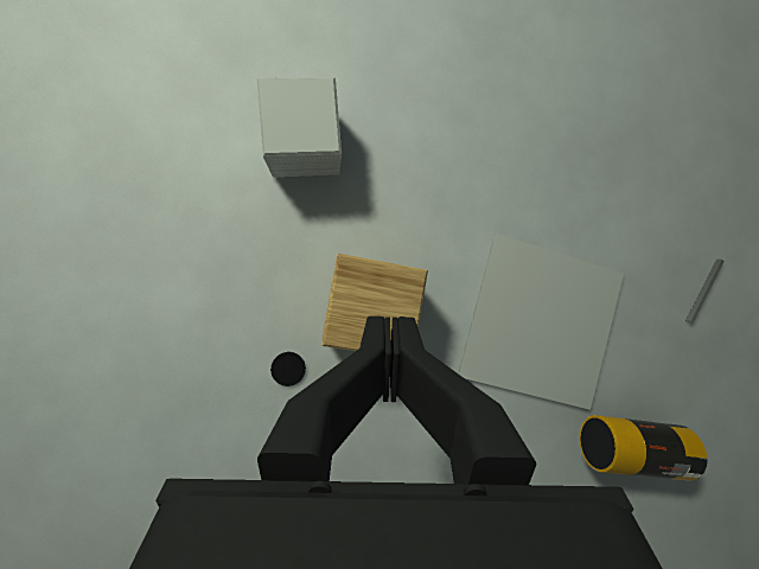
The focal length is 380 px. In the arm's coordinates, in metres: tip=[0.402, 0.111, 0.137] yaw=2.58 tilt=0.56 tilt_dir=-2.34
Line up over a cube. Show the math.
Cube: pixel (369, 298)
Going straight down, the gripper lands at: (374, 327)
Gap right in the picture ≈ -0.003 m
Gap up in the picture ≈ 0.015 m
Picture right, in the arm's axes = (cos(yaw), sin(yaw)) = (cos(2.58), sin(2.58)) = (-0.846, 0.533)
Picture up, in the arm's axes = (-sin(yaw), cos(yaw)) = (-0.533, -0.846)
Move = gap right * picture right + gap up * picture up = -0.003 * (-0.846, 0.533) + 0.015 * (-0.533, -0.846) = (-0.005, -0.014) m
Target = tip + move = (0.402, 0.111) + (-0.005, -0.014) = (0.397, 0.097) m
Distance to move = sqrt((-0.005)^2 + (-0.014)^2) = 0.015 m
Already lined up (within 0.02 m)? 0.015 < 0.02, so yes
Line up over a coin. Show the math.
Coin: pixel (287, 369)
Going straight down, the gripper lands at: (374, 327)
Gap right in the picture ≈ -0.045 m
Gap up in the picture ≈ -0.030 m
Picture right, in the arm's axes = (cos(yaw), sin(yaw)) = (cos(2.58), sin(2.58)) = (-0.846, 0.533)
Picture up, in the arm's axes = (-sin(yaw), cos(yaw)) = (-0.533, -0.846)
Move = gap right * picture right + gap up * picture up = -0.045 * (-0.846, 0.533) + (-0.030) * (-0.533, -0.846) = (0.054, 0.001) m
Target = tip + move = (0.402, 0.111) + (0.054, 0.001) = (0.456, 0.112) m
Distance to move = sqrt(0.054^2 + 0.001^2) = 0.054 m
Already lined up (within 0.02 m)? 0.054 >= 0.02, so no
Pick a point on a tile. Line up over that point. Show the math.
Tile: pixel (541, 323)
Going straight down, the gripper lands at: (374, 327)
Gap right in the picture ≈ 0.114 m
Gap up in the picture ≈ -0.001 m
Picture right, in the arm's axes = (cos(yaw), sin(yaw)) = (cos(2.58), sin(2.58)) = (-0.846, 0.533)
Picture up, in the arm's axes = (-sin(yaw), cos(yaw)) = (-0.533, -0.846)
Move = gap right * picture right + gap up * picture up = 0.114 * (-0.846, 0.533) + (-0.001) * (-0.533, -0.846) = (-0.096, 0.062) m
Target = tip + move = (0.402, 0.111) + (-0.096, 0.062) = (0.306, 0.173) m
Distance to move = sqrt((-0.096)^2 + 0.062^2) = 0.114 m
Already lined up (within 0.02 m)? 0.114 >= 0.02, so no
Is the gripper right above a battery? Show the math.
Battery: pixel (642, 448)
Going straight down, the gripper lands at: (374, 327)
Gap right in the picture ≈ 0.161 m
Gap up in the picture ≈ -0.072 m
Picture right, in the arm's axes = (cos(yaw), sin(yaw)) = (cos(2.58), sin(2.58)) = (-0.846, 0.533)
Picture up, in the arm's axes = (-sin(yaw), cos(yaw)) = (-0.533, -0.846)
Move = gap right * picture right + gap up * picture up = 0.161 * (-0.846, 0.533) + (-0.072) * (-0.533, -0.846) = (-0.098, 0.147) m
Target = tip + move = (0.402, 0.111) + (-0.098, 0.147) = (0.304, 0.258) m
Distance to move = sqrt((-0.098)^2 + 0.147^2) = 0.177 m
Lined up (within 0.02 m)? 0.177 >= 0.02, so no
